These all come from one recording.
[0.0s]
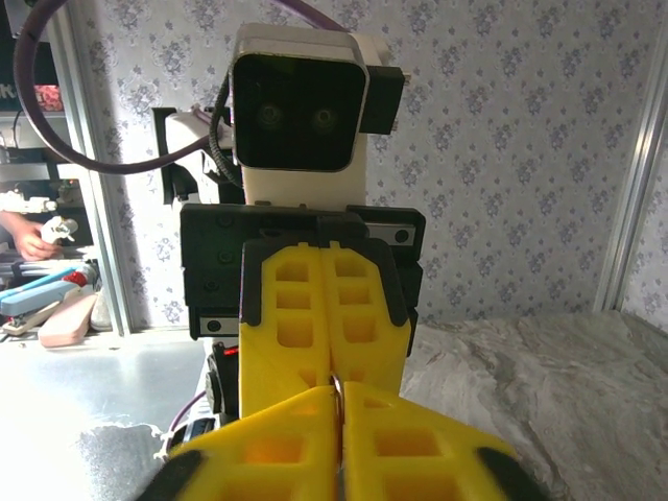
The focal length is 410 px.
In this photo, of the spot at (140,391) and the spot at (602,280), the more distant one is the spot at (602,280).
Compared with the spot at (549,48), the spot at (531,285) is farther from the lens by 6.3 inches.
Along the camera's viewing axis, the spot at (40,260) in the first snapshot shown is 42.6 inches out.
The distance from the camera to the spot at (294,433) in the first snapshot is 2.8 inches.
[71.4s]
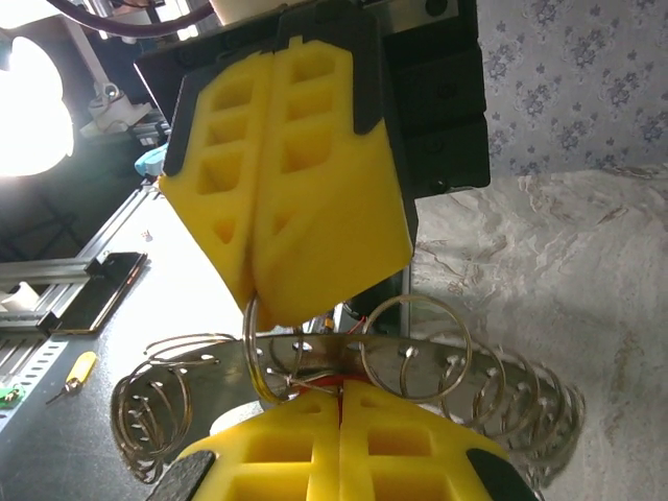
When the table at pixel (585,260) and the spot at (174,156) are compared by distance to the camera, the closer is the spot at (174,156).
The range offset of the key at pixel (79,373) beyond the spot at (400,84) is 15.0 inches.
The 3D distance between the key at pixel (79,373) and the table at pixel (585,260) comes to 25.0 inches.
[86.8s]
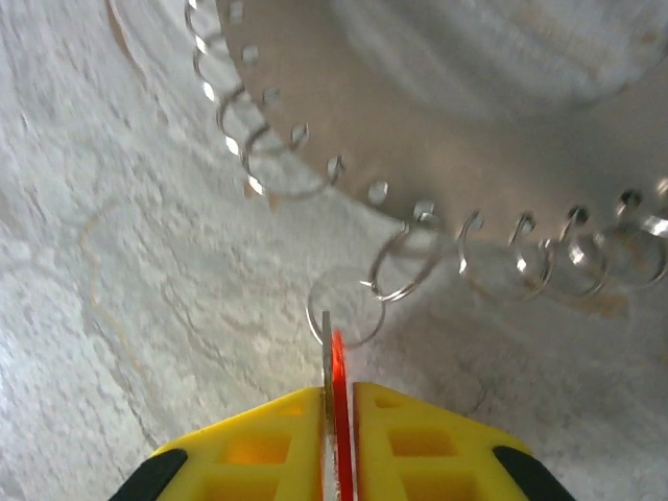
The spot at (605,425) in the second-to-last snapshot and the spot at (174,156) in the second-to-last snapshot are 15.9 inches apart.
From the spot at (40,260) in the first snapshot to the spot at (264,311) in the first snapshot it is 48.6 inches.
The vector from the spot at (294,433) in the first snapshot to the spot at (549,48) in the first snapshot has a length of 33.7 inches.
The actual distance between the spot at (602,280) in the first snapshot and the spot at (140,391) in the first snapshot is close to 37.2 inches.
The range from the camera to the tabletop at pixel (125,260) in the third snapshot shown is 4.5 inches.
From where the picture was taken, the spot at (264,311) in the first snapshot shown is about 4.7 inches away.
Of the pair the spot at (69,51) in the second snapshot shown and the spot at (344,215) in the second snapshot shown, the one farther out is the spot at (69,51) in the second snapshot shown.
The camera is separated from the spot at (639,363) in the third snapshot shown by 3.7 inches.
